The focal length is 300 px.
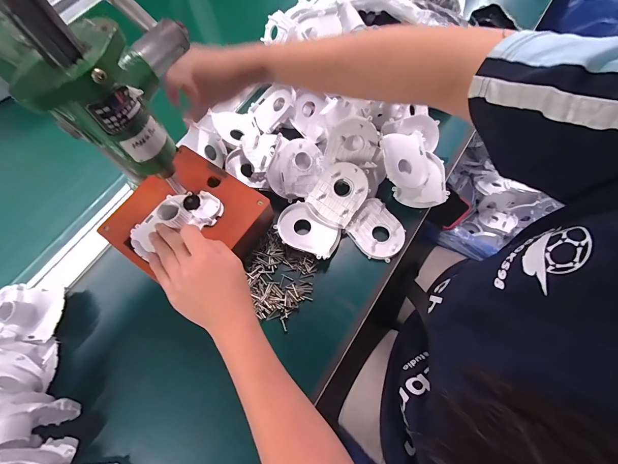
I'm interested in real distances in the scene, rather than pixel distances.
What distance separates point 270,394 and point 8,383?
0.291 metres

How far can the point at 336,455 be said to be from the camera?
0.275 meters

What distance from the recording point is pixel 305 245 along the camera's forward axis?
1.264ft

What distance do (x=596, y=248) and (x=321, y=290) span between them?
0.879 feet

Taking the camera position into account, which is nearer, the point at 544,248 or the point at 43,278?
the point at 544,248

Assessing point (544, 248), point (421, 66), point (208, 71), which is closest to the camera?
point (544, 248)

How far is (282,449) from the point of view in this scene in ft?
0.880

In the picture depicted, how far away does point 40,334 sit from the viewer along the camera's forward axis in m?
0.350

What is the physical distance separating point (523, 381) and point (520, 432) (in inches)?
1.25

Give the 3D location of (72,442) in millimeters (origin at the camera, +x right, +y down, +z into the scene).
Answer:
(-250, 222, 312)

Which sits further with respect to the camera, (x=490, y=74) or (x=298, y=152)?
(x=298, y=152)

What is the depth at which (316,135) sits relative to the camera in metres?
0.449

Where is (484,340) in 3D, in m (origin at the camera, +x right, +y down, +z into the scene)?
(0.137, 0.085, 0.230)

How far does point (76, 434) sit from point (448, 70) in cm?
53.3

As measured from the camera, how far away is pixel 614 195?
0.190 metres

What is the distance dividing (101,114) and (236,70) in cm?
15.6

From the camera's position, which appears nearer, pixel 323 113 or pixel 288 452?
pixel 288 452

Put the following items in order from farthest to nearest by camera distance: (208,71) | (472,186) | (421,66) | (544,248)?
(472,186)
(208,71)
(421,66)
(544,248)

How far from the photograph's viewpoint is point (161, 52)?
0.792 ft

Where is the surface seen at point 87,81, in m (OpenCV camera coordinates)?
(-0.133, -0.090, 0.177)

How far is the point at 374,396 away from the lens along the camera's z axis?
472 mm

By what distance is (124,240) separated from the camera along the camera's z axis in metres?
0.341

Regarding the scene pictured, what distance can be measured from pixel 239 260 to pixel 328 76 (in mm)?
213
